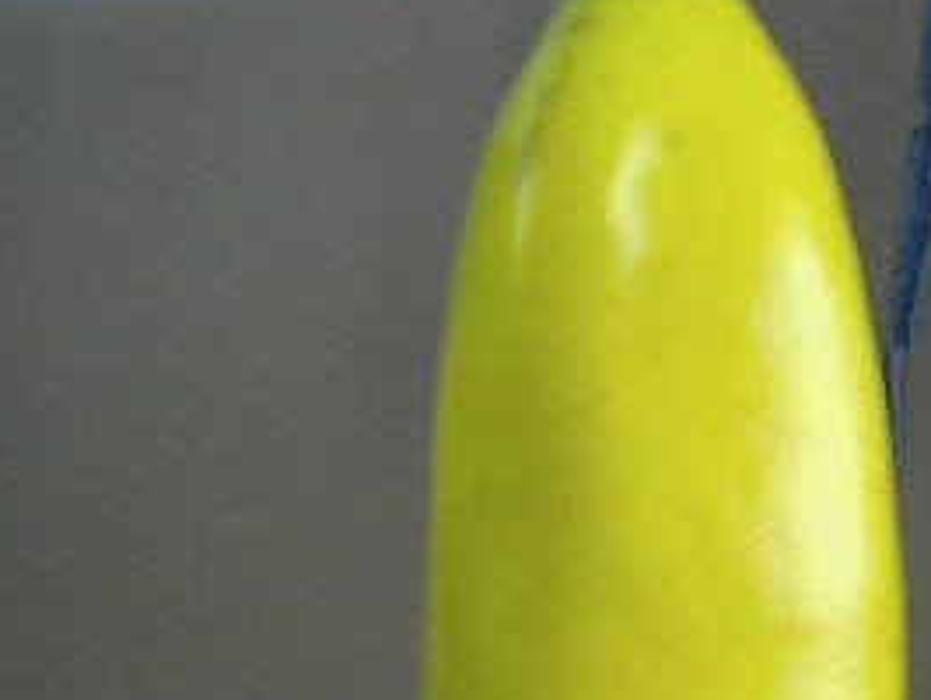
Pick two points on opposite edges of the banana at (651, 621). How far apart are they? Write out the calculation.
Actual size ~ 3.5 cm
Edges: (428, 621), (901, 621)
Apparent size = 901 - 428 = 473 px
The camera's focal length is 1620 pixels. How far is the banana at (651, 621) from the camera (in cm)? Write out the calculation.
Distance = focal length * actual size / apparent size = 1620 * 3.5 / 473 = 12.0 cm
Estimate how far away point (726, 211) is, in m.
0.118
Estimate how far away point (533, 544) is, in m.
0.116
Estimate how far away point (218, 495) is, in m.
0.476
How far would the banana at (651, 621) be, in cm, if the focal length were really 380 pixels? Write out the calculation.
Distance = focal length * actual size / apparent size = 380 * 3.5 / 473 = 2.8 cm
